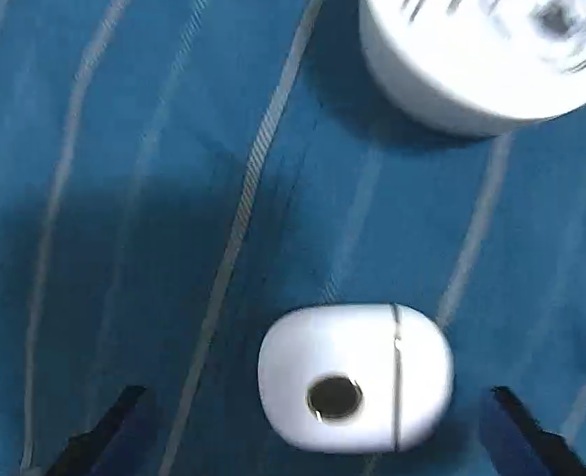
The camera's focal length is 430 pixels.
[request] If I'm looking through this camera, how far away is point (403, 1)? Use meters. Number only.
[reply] 0.077
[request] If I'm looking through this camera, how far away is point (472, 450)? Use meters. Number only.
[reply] 0.118
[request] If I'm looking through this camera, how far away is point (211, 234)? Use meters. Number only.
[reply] 0.121
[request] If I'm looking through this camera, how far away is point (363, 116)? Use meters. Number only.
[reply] 0.112
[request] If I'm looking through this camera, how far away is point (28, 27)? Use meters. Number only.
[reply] 0.121
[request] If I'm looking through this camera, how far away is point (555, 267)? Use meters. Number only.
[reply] 0.110
